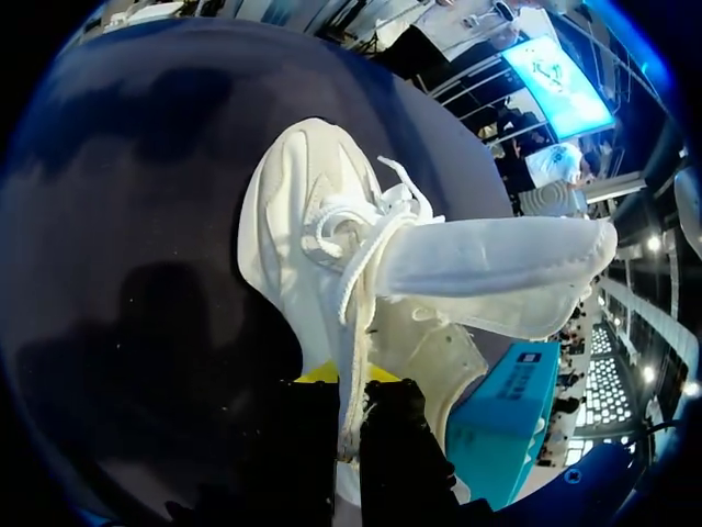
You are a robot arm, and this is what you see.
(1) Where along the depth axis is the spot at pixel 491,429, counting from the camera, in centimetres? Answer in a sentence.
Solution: It's 21.0cm away.
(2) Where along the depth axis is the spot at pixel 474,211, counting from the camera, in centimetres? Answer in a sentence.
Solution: It's 41.5cm away.
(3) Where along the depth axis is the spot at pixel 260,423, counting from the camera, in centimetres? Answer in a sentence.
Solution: It's 14.0cm away.
